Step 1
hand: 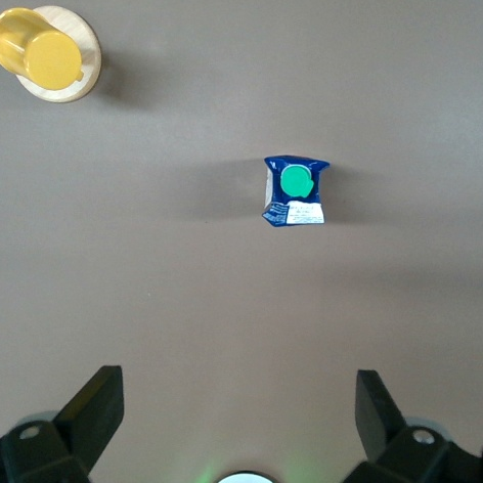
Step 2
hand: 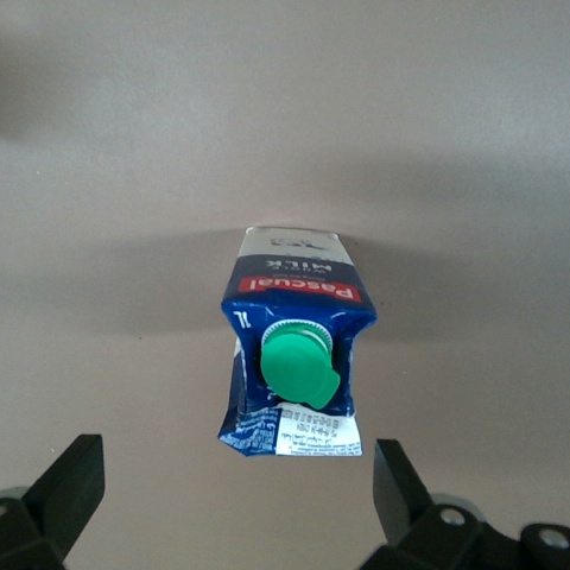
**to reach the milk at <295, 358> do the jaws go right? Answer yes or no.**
yes

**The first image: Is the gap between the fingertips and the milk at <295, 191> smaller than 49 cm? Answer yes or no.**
yes

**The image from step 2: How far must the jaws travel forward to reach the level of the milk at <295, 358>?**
about 2.5 cm

